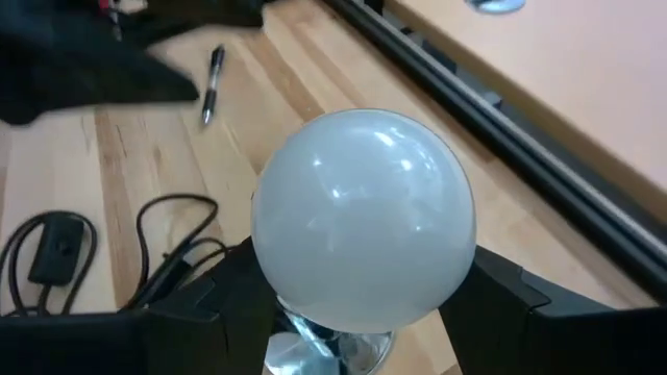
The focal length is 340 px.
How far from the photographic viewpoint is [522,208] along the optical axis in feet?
0.887

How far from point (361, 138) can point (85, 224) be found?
1.056 ft

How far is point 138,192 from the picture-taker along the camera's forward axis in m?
0.318

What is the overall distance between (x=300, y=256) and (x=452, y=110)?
30.3 centimetres

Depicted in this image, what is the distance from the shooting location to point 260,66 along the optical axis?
16.38 inches

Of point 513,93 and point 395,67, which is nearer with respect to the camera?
point 513,93

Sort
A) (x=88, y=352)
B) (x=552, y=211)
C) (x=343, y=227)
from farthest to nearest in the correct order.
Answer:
(x=552, y=211), (x=343, y=227), (x=88, y=352)

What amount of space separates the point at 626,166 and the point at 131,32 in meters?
0.586

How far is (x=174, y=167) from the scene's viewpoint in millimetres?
332

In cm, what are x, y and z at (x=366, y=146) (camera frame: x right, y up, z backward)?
(0.8, 0.9, -7.5)

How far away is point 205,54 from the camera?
443 mm

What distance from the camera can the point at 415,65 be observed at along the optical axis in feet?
1.195

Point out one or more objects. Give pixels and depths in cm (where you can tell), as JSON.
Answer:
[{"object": "lightbulb", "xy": [363, 218], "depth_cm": 7.0}, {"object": "socket", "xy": [317, 353]}, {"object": "pen", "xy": [210, 100], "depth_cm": 37.3}]

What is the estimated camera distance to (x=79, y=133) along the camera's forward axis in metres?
0.374

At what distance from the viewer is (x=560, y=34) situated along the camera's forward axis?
38.5cm

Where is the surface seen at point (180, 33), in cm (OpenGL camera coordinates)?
(-21.5, 21.6, -47.9)

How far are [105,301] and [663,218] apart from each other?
436 mm

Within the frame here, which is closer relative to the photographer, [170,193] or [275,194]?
[275,194]
